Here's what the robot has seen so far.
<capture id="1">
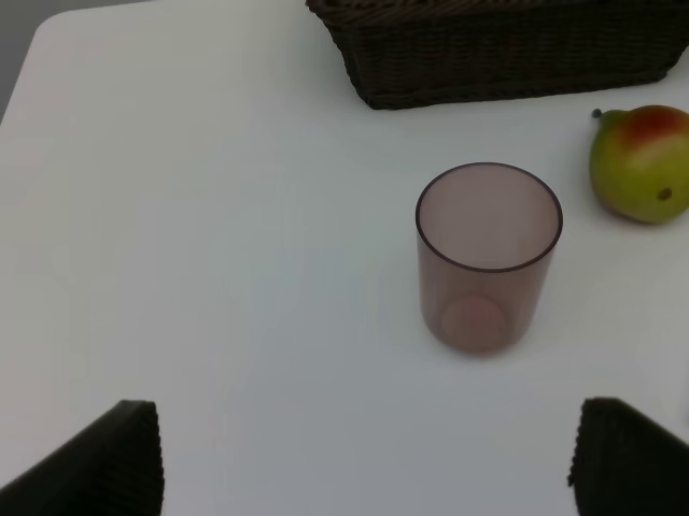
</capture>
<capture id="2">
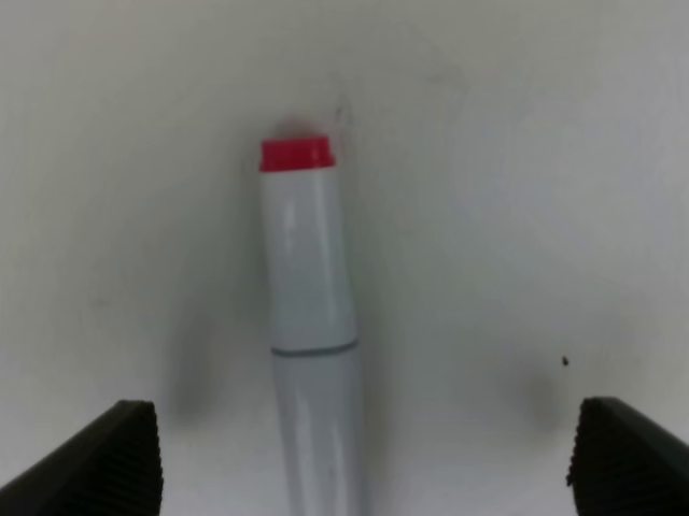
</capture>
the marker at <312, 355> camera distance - 12.3 cm.
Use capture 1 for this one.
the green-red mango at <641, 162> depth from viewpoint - 35.6 cm.
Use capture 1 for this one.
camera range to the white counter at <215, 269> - 40.8 cm.
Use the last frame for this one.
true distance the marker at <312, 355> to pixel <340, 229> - 2.4 cm.
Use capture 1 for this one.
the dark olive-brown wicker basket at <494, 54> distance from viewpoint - 41.1 cm.
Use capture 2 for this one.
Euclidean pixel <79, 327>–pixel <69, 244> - 1.7 cm.
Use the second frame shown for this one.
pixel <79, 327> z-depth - 13.1 cm.
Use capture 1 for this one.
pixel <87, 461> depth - 9.6 cm.
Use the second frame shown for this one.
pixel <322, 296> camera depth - 12.4 cm.
